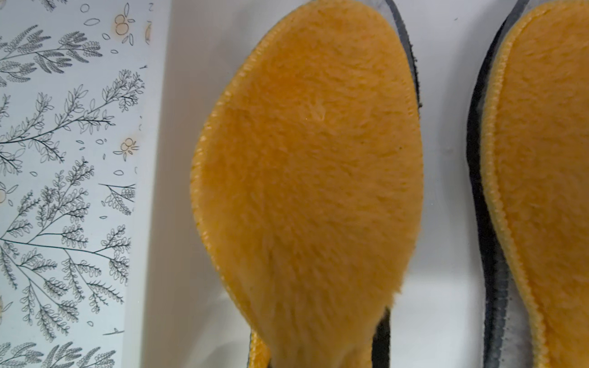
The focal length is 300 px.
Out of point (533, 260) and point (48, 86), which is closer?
point (533, 260)

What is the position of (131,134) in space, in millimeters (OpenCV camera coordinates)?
(-102, -29, 192)

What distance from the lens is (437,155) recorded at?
15.7cm

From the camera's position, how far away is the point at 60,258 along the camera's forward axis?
0.622ft

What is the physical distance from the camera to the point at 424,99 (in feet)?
0.529

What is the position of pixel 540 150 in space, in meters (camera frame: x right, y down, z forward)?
(0.102, -0.013, 0.127)

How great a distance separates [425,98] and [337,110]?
0.246ft

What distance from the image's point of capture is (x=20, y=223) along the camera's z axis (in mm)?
196

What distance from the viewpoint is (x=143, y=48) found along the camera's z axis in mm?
198

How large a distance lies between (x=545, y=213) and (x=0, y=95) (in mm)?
322

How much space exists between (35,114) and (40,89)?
0.016 meters

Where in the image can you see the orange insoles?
[308, 159]

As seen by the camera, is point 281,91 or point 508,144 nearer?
point 281,91

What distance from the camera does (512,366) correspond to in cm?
12.4

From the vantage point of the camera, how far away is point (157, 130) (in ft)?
0.361

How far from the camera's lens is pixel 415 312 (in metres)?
0.152

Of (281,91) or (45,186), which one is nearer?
(281,91)

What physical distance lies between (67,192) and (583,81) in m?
0.279
